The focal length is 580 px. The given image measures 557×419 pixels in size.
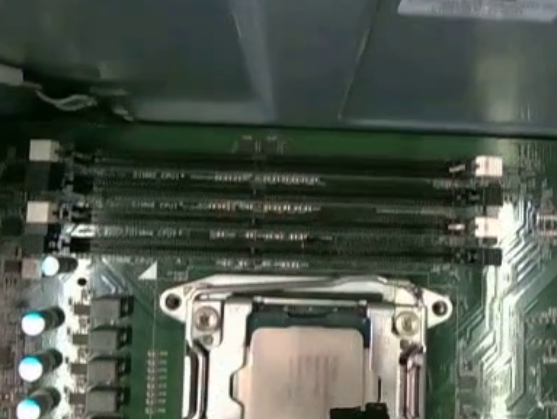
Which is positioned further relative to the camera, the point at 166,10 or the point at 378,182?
the point at 378,182

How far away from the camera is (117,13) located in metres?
0.115

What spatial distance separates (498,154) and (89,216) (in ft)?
0.482

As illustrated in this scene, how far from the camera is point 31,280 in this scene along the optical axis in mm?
208

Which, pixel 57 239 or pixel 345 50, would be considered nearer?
pixel 345 50

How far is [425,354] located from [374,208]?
0.055 m

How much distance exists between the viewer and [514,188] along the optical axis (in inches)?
8.07

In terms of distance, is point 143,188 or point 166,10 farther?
point 143,188

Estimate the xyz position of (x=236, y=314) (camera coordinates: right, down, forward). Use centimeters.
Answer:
(-1.4, 3.6, 19.9)

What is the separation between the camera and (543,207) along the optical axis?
20.4 centimetres

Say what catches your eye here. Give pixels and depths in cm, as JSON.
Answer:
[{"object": "cpu cover", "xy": [303, 307], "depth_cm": 20.0}]

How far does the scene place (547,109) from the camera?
0.171 meters

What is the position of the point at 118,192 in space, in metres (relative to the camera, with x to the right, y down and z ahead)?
(-0.055, -0.006, 0.206)

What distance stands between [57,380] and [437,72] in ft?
0.529

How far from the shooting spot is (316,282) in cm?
20.2

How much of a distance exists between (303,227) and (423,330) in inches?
2.19

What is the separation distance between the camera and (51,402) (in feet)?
0.666

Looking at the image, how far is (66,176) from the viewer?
0.197 meters
